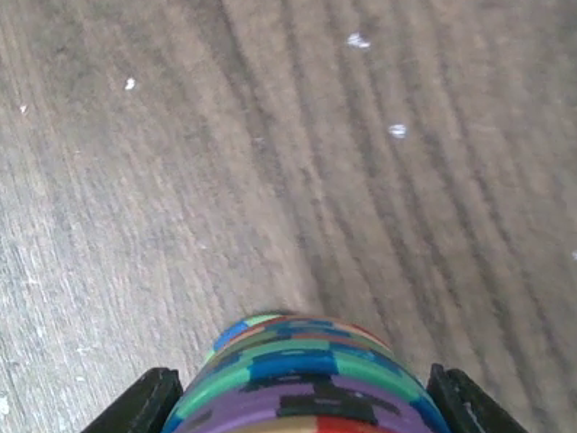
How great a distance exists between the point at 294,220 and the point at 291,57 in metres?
0.044

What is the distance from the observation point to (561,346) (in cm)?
15.2

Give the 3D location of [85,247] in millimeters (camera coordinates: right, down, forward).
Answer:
(-54, 8, 152)

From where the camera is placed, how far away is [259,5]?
0.496ft

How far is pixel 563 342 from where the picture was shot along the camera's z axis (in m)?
0.152

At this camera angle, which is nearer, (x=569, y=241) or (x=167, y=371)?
(x=167, y=371)

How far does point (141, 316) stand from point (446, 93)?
101 millimetres

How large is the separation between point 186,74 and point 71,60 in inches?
1.23

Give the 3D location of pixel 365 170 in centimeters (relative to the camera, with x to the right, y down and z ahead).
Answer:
(2.1, -1.2, 15.1)

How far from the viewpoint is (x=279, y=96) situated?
0.151m

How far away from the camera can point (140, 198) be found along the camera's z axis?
15.2 centimetres

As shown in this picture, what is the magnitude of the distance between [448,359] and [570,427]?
0.124ft

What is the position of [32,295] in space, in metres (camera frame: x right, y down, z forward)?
(-0.068, 0.021, 0.153)

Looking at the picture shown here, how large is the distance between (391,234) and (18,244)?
100 mm

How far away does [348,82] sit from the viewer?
151 mm

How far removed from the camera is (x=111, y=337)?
0.501 feet

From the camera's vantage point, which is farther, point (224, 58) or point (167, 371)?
point (224, 58)

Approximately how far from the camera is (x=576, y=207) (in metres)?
0.151

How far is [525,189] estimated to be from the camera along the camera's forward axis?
0.151 metres

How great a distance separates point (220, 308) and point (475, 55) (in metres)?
0.097

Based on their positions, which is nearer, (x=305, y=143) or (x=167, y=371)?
(x=167, y=371)
